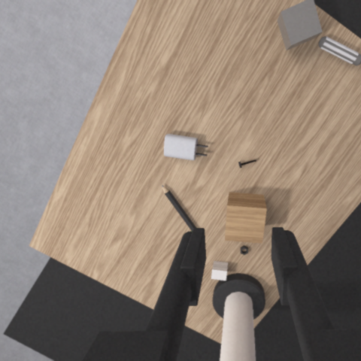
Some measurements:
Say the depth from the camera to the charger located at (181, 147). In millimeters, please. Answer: Its depth is about 376 millimeters.
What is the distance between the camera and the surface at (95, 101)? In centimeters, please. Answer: 40.6 centimeters.
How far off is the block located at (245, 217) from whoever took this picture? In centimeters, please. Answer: It's 35.1 centimeters away.
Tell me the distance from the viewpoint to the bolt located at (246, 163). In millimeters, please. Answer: I'd say 376 millimeters.
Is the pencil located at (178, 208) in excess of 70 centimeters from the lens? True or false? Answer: false
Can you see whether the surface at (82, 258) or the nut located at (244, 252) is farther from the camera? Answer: Looks like the surface at (82, 258).
